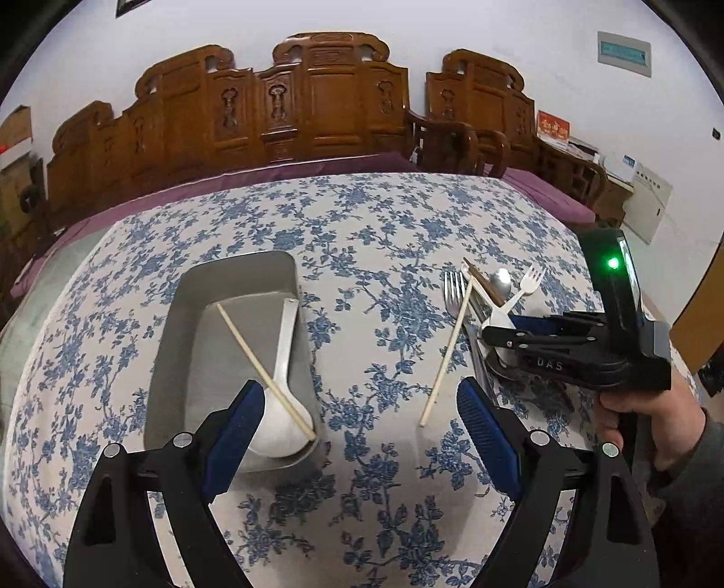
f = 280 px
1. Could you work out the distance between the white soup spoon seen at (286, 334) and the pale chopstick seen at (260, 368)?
~3.7 cm.
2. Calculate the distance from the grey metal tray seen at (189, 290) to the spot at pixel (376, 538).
~27.5 cm.
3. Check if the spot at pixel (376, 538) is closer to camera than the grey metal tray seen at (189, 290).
Yep.
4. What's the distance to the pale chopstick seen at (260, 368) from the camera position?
~21.6 cm.
